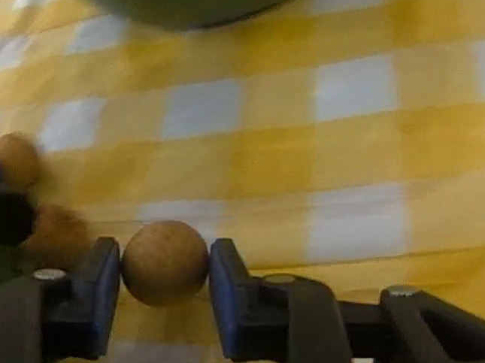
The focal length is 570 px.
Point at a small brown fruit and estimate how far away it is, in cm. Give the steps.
Location: (165, 272)
Edges: (165, 220), (165, 305)
Size in pixels = 305 − 220 = 85 px
Actual size ≈ 2.1 cm
Depth = focal length × actual size ÷ size in pixels = 570 × 2.1 ÷ 85 = 14.1 cm
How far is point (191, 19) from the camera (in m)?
0.24
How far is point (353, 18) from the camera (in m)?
0.23
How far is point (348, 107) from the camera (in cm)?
19.9
